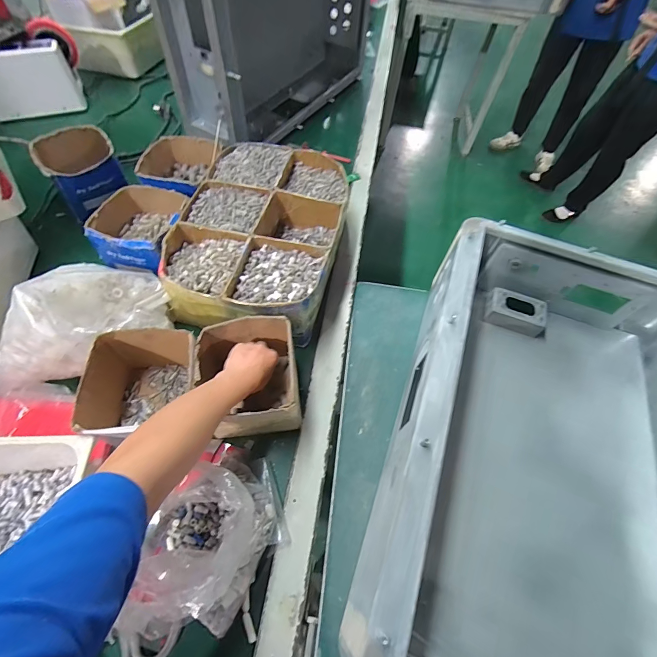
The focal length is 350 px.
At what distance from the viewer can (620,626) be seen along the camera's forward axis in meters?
0.443

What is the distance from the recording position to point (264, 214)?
25.49 inches

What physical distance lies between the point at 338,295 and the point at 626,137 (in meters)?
1.769

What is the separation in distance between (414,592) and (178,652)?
0.298 m

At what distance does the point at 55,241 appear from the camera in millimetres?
719

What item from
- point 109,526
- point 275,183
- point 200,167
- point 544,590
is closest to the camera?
point 109,526

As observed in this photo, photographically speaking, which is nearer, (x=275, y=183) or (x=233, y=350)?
(x=233, y=350)

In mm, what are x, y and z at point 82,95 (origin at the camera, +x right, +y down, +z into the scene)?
(-707, -668, 1003)

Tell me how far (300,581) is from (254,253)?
48.1cm

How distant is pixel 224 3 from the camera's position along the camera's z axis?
2.021 ft

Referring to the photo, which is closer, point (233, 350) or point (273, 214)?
point (233, 350)

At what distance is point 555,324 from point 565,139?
202.6cm

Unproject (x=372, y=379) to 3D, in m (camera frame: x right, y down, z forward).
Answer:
(0.077, 0.089, 0.613)

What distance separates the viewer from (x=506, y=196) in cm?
199.8

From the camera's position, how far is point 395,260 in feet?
5.361

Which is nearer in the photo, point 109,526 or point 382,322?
point 109,526

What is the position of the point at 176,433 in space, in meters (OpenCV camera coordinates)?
(-0.143, 0.098, 0.328)

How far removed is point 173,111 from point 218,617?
3.750 ft

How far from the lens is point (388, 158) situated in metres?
2.169

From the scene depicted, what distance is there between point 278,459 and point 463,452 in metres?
0.278

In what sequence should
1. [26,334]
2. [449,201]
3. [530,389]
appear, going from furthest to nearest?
[449,201] > [530,389] > [26,334]

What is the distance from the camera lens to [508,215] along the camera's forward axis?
201.9 centimetres

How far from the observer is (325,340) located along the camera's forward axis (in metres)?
0.625
